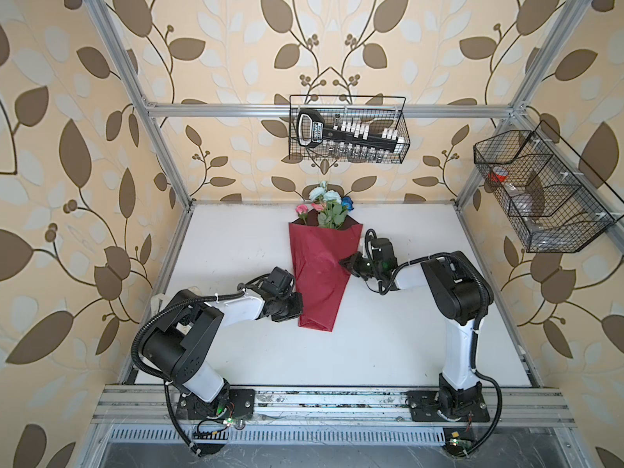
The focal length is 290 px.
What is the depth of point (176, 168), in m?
1.139
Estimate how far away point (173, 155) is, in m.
1.098
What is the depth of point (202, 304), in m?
0.512
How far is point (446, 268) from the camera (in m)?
0.631
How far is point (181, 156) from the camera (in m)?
1.104
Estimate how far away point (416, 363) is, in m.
0.841
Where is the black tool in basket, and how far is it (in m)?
(312, 130), 0.877 m
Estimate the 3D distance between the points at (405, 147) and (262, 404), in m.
0.824
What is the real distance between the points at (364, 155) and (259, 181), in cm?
47.6
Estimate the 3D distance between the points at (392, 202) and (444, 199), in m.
0.235
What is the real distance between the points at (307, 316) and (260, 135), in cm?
64.3
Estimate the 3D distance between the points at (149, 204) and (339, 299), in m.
0.723
